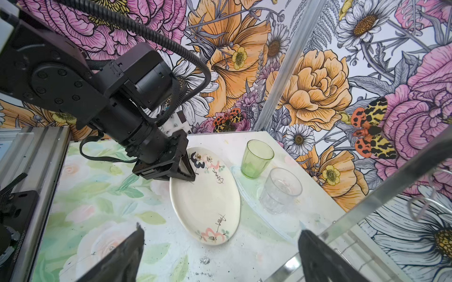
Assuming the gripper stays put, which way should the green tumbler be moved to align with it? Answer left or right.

left

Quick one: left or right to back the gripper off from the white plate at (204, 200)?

right

